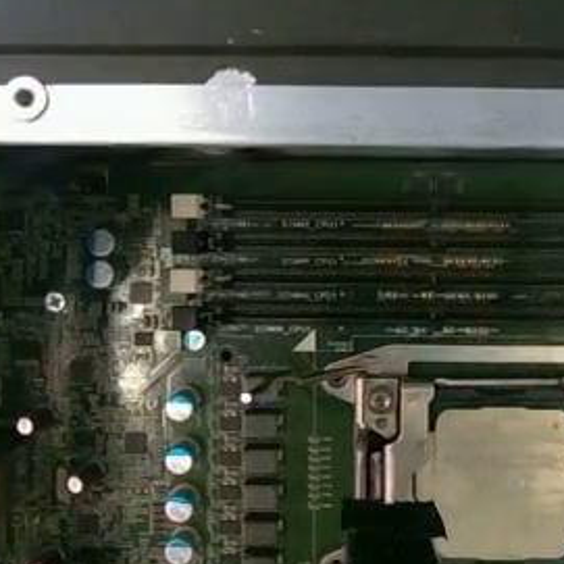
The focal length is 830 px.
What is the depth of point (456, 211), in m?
0.242
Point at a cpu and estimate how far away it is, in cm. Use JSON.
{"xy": [502, 481], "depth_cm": 23.5}
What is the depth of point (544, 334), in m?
0.242
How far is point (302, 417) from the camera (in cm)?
24.4
